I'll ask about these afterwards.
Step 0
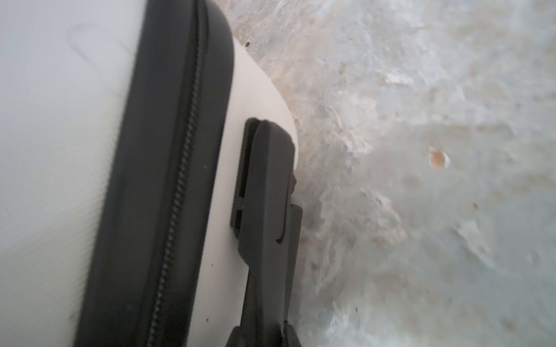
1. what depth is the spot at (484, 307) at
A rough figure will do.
11 cm
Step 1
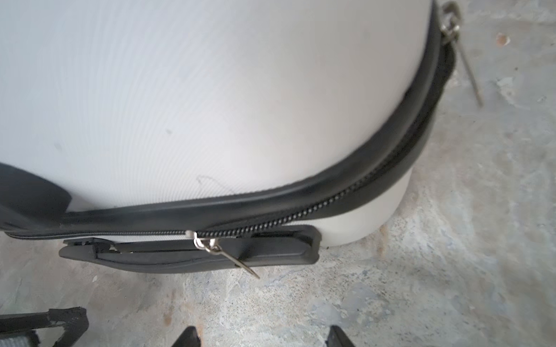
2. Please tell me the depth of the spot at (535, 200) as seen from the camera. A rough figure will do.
15 cm
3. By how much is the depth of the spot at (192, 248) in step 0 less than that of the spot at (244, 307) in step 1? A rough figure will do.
11 cm
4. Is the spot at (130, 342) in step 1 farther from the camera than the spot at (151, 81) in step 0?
yes
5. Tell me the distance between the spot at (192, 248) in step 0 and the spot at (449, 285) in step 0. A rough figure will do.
12 cm
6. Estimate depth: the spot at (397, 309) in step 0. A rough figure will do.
12 cm
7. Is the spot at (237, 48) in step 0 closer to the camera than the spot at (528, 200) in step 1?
yes
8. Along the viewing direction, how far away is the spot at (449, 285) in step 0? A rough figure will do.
12 cm
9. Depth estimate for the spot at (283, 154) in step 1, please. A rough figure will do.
7 cm
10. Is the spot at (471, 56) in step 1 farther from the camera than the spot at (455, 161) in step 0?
yes
